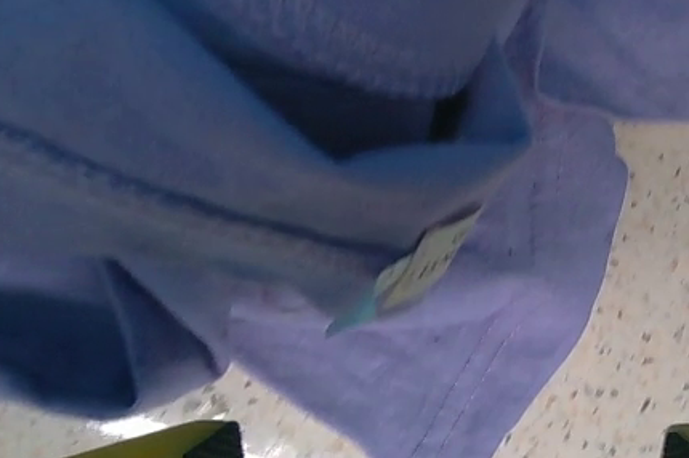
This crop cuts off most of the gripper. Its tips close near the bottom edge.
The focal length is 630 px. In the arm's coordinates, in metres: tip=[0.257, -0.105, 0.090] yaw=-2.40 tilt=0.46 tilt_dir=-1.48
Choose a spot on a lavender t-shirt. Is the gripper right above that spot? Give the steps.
Lavender t-shirt: at (455, 372)
Spot straight below the gripper: (367, 325)
Error right in the image ≈ 0.025 m
Error up in the image ≈ -0.016 m
Image right, in the arm's axes = (cos(yaw), sin(yaw)) = (cos(-2.40), sin(-2.40)) = (-0.737, -0.675)
Image up, in the arm's axes = (-sin(yaw), cos(yaw)) = (0.675, -0.737)
Move = error right × image right + error up × image up = 0.025 × (-0.737, -0.675) + (-0.016) × (0.675, -0.737) = (-0.029, -0.005) m
Target = tip + move = (0.257, -0.105) + (-0.029, -0.005) = (0.228, -0.110) m
Length of the move = √((-0.029)² + (-0.005)²) = 0.029 m
Lined up (within 0.02 m)? 0.029 ≥ 0.02, so no
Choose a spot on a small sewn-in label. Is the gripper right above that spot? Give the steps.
Small sewn-in label: at (427, 263)
Spot straight below the gripper: (367, 325)
Error right in the image ≈ 0.000 m
Error up in the image ≈ 0.027 m
Image right, in the arm's axes = (cos(yaw), sin(yaw)) = (cos(-2.40), sin(-2.40)) = (-0.737, -0.675)
Image up, in the arm's axes = (-sin(yaw), cos(yaw)) = (0.675, -0.737)
Move = error right × image right + error up × image up = 0.000 × (-0.737, -0.675) + 0.027 × (0.675, -0.737) = (0.018, -0.020) m
Target = tip + move = (0.257, -0.105) + (0.018, -0.020) = (0.275, -0.125) m
Length of the move = √(0.018² + (-0.020)²) = 0.027 m
Lined up (within 0.02 m)? 0.027 ≥ 0.02, so no
